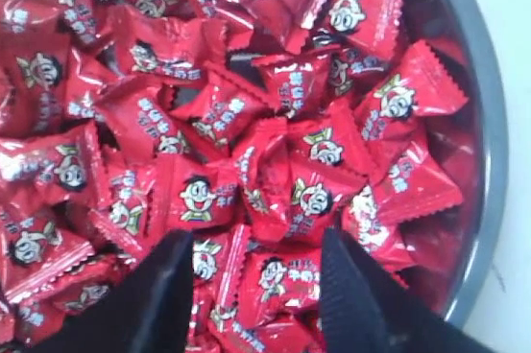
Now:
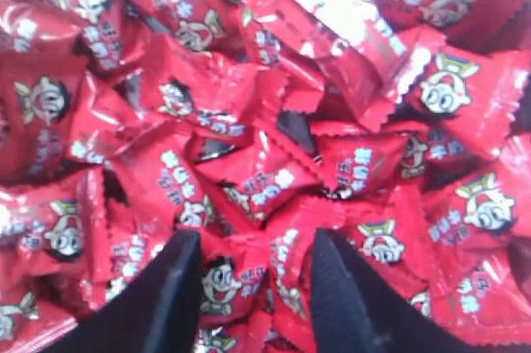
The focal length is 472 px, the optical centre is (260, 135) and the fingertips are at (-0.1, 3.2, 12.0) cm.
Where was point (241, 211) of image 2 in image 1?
[209, 141]
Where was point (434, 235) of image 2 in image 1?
[365, 135]
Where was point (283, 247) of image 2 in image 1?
[244, 160]
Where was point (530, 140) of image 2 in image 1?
[425, 44]
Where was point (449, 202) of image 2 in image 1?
[369, 104]
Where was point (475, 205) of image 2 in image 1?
[387, 101]
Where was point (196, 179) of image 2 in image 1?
[169, 119]
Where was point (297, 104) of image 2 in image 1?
[236, 44]
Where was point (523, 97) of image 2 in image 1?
[404, 5]
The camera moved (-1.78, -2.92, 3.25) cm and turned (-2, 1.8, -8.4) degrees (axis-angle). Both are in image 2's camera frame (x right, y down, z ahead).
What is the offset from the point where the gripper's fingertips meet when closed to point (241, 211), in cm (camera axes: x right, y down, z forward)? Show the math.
Same point in image 1: (209, 141)
Lens distortion: small
With the camera's turn undone = (209, 141) rotated by (2, -1.8, 8.4) degrees = (195, 116)
Parallax in y = 116 - 211 = -95 px
Pixels from centre = 116 - 135 = -19 px
Depth = (focal length * move down - pixels from centre * move ahead) / parallax = (472 * (-2.92) - (-19) * 3.25) / (-95) = (-1378.24 - (-61.75)) / (-95) = -1316.49 / (-95) = 13.9 cm
Right of the camera = (x - centre x) * depth / focal length = (241 - 260) * 13.9 / 472 = -0.6 cm
Down from the camera = (y - centre y) * depth / focal length = (211 - 135) * 13.9 / 472 = 2.2 cm
From the fingertips = (right, down, depth) - fingertips = (-0.6, 2.2, 13.9) - (-0.1, 3.2, 12.0) = (-0.5, -1.0, 1.9) cm
Between the fingers? no
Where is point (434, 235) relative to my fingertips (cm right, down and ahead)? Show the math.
Same point in image 1: (365, 135)
Lens distortion: small
With the camera's turn undone = (365, 135) rotated by (2, -1.8, 8.4) degrees = (350, 133)
Parallax in y = 133 - 235 = -102 px
Pixels from centre = 133 - 135 = -2 px
Depth = (focal length * move down - pixels from centre * move ahead) / parallax = (472 * (-2.92) - (-2) * 3.25) / (-102) = (-1378.24 - (-6.5)) / (-102) = -1371.74 / (-102) = 13.4 cm
Right of the camera = (x - centre x) * depth / focal length = (434 - 260) * 13.4 / 472 = 4.9 cm
Down from the camera = (y - centre y) * depth / focal length = (235 - 135) * 13.4 / 472 = 2.8 cm
From the fingertips = (right, down, depth) - fingertips = (4.9, 2.8, 13.4) - (-0.1, 3.2, 12.0) = (5.0, -0.4, 1.4) cm
Between the fingers? maybe
